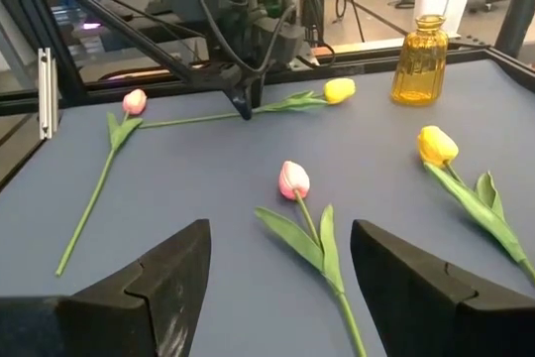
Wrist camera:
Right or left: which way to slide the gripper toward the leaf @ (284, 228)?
Right.
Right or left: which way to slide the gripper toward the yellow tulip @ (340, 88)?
Right.
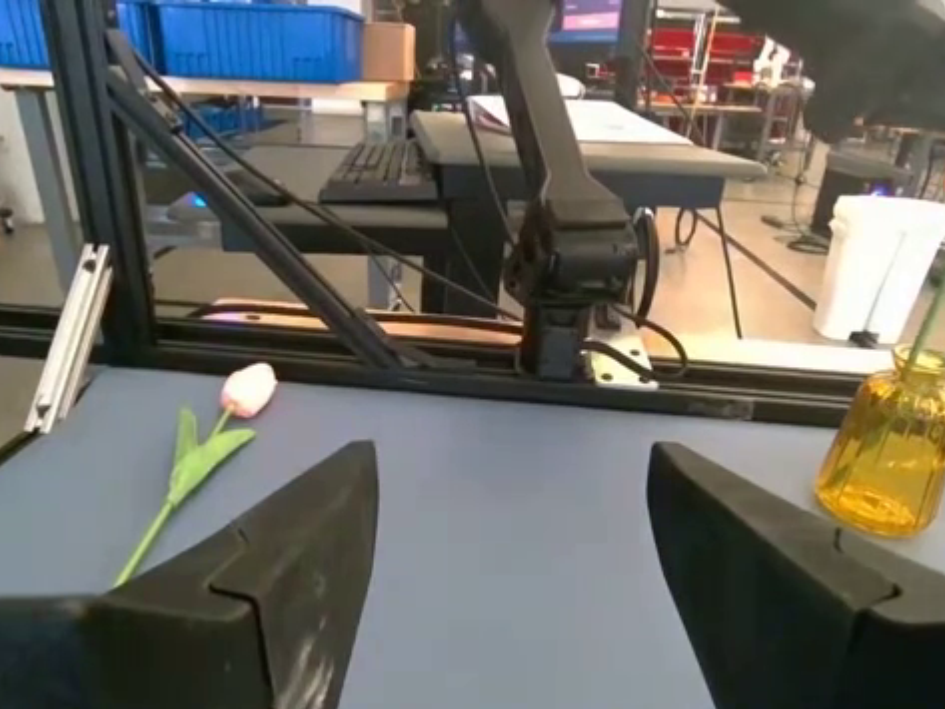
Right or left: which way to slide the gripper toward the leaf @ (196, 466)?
Left.
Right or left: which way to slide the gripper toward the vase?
Right.
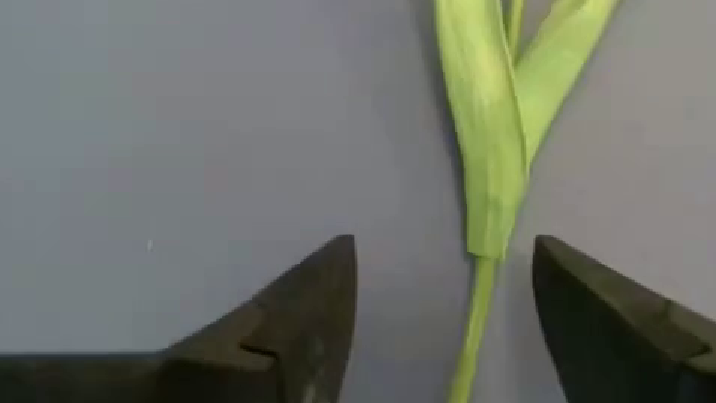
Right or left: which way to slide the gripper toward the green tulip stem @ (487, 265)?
Right.
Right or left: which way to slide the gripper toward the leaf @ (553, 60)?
Right.
